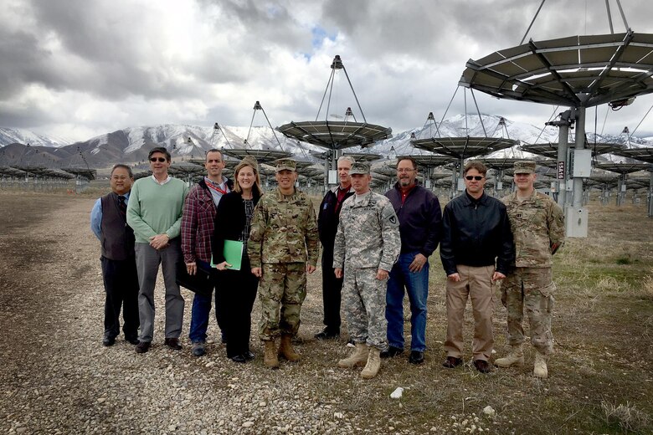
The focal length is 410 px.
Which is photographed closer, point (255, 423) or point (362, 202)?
point (255, 423)

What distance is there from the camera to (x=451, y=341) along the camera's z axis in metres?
4.46

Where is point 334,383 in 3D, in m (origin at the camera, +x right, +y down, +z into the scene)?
(0.08, 1.64, 4.05)

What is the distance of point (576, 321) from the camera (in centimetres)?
622

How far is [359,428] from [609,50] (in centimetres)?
1200

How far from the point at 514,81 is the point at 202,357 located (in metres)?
12.7

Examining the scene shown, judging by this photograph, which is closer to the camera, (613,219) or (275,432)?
(275,432)

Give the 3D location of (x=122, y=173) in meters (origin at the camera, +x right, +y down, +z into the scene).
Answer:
(-2.49, -0.54, 5.02)

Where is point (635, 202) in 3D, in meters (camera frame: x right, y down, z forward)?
(45.24, -2.27, 60.31)

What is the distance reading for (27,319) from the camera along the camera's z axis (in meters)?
5.76

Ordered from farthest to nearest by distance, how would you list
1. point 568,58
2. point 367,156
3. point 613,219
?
point 367,156, point 613,219, point 568,58

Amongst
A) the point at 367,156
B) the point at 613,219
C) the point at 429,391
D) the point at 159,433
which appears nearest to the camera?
the point at 159,433

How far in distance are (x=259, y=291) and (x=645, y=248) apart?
14.8 m

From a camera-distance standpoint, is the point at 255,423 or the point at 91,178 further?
the point at 91,178

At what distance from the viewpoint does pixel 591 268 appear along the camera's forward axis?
10.4 m

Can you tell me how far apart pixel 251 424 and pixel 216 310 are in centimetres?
176

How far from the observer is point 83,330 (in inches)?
213

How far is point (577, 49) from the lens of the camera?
1072cm

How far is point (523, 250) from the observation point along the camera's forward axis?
4.23m

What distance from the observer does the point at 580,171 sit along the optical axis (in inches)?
537

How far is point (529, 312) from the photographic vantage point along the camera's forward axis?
14.0 feet

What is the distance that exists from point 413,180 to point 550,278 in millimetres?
1750

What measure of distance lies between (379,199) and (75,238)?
14206 mm
